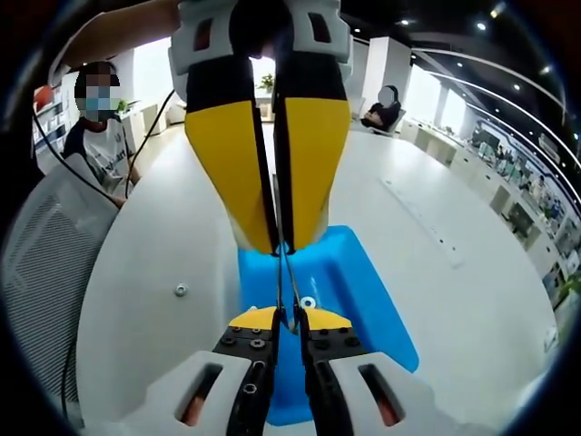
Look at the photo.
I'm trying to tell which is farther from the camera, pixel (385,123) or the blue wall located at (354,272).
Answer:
pixel (385,123)
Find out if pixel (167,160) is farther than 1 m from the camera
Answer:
No.
